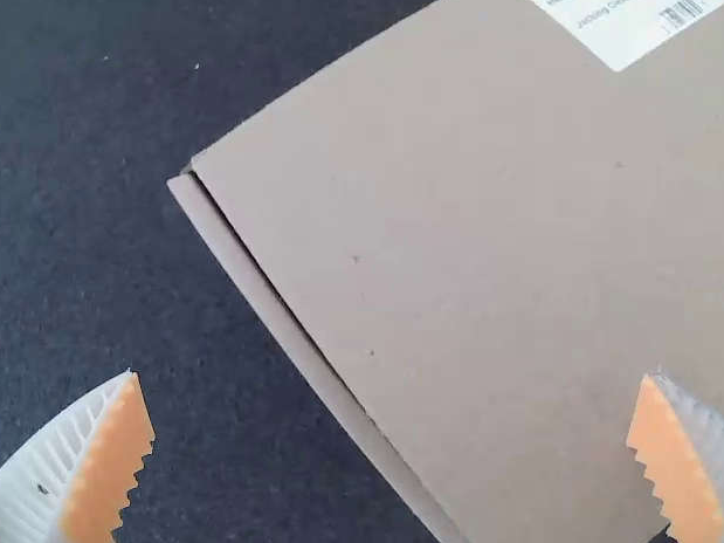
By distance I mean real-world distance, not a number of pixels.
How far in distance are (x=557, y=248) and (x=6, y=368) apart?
8.64 inches

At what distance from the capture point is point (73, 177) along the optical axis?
24.2 centimetres

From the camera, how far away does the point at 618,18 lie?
0.148 meters

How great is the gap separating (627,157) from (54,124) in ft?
0.758

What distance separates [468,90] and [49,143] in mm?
192

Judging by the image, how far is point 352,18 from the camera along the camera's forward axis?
24.9 cm

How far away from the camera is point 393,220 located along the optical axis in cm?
14.0

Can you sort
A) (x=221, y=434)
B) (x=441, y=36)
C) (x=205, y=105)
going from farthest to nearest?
(x=205, y=105) → (x=221, y=434) → (x=441, y=36)

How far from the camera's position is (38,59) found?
256 millimetres

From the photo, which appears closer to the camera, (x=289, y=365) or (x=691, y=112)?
(x=691, y=112)

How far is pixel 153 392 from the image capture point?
0.224m

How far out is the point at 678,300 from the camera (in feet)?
0.431

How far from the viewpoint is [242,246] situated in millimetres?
142

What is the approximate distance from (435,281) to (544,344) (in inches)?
1.06

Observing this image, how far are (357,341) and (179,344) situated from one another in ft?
0.375

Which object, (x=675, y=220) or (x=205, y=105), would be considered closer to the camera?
(x=675, y=220)

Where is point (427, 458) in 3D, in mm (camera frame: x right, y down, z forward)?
(13, 38, 128)

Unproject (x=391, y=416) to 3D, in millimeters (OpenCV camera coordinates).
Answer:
(6, 30, 131)

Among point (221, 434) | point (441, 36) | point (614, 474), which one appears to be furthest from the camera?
point (221, 434)

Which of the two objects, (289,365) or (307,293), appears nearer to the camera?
(307,293)

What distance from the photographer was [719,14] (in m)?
0.147

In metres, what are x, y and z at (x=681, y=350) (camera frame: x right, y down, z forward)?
(0.071, 0.017, 0.129)

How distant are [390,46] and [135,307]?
14.1cm
